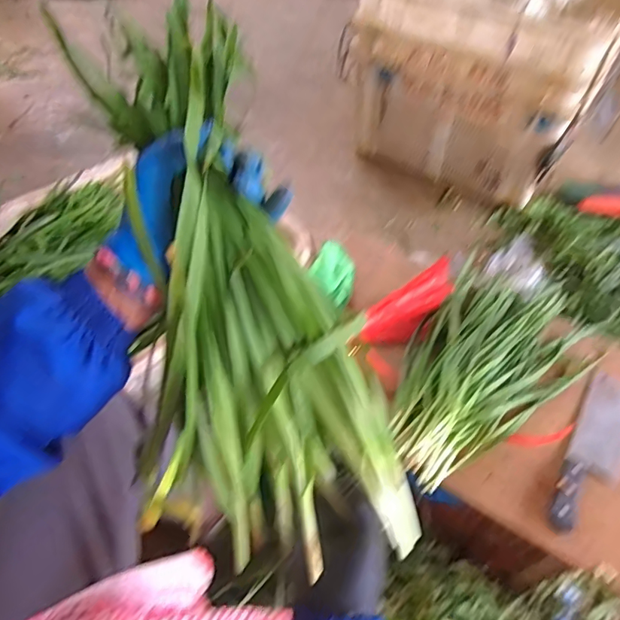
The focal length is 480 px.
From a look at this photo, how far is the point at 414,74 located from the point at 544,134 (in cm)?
37.9

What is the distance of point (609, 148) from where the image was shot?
1767mm

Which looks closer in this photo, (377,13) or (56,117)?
(377,13)

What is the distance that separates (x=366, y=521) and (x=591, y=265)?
3.434 feet

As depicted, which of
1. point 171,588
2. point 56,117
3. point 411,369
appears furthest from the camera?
point 56,117

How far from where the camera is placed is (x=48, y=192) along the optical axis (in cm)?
89.7

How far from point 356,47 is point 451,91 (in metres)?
0.301

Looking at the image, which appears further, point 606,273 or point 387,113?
point 387,113

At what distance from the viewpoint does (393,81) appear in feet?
4.394

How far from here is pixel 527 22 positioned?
106.4cm

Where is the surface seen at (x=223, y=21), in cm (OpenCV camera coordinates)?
(-6.7, -22.4, 36.6)

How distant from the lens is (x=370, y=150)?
5.089ft

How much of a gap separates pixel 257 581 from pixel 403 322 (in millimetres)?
435

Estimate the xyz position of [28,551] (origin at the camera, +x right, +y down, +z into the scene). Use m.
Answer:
(-0.286, 0.245, 0.498)

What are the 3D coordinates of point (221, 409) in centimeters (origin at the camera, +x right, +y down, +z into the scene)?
(-6.3, 7.1, 34.7)

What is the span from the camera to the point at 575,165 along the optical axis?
1681mm

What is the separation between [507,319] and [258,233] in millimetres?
549

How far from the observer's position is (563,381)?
72.2cm

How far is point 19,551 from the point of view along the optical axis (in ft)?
1.629

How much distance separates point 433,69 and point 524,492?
3.555 feet

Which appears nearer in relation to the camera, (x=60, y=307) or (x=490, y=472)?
(x=60, y=307)

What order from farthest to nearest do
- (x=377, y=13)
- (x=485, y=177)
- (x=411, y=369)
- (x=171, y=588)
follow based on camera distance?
(x=485, y=177), (x=377, y=13), (x=411, y=369), (x=171, y=588)

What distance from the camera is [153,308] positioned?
335 mm
